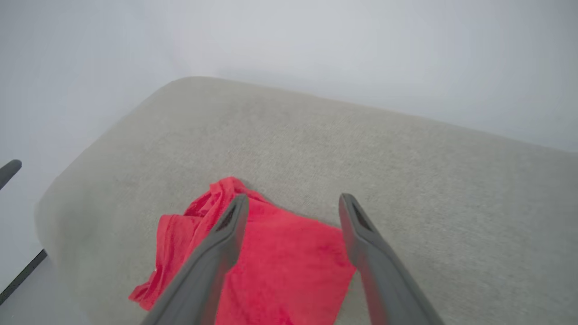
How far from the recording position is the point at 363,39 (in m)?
0.454

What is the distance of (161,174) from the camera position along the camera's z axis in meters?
0.384

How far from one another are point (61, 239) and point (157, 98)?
15.15 inches

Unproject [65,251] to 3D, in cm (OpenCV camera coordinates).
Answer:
(-37.9, 15.0, 36.2)

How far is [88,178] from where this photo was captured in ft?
1.456

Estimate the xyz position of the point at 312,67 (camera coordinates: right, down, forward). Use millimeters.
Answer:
(60, -243, 573)

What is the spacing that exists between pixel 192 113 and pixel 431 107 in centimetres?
52.2

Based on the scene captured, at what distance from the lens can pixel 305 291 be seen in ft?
0.649

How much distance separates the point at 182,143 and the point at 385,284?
43.4 centimetres

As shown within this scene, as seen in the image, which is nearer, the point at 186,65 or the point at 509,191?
the point at 509,191

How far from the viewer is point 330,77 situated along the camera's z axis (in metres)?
0.566

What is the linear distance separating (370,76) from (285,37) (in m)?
0.228

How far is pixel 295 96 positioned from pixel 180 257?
350 mm

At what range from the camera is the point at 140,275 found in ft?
0.965

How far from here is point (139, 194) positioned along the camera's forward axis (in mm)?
370

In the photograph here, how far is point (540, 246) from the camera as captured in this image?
215mm

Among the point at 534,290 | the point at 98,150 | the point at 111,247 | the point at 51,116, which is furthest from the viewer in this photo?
the point at 51,116

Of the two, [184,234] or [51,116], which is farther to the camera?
[51,116]

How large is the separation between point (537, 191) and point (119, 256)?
0.552 metres

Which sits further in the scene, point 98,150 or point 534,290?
point 98,150

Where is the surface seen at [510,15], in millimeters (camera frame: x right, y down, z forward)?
(328, -220, 314)

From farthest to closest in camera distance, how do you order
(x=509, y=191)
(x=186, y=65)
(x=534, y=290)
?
1. (x=186, y=65)
2. (x=509, y=191)
3. (x=534, y=290)

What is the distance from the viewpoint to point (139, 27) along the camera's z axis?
2.743ft
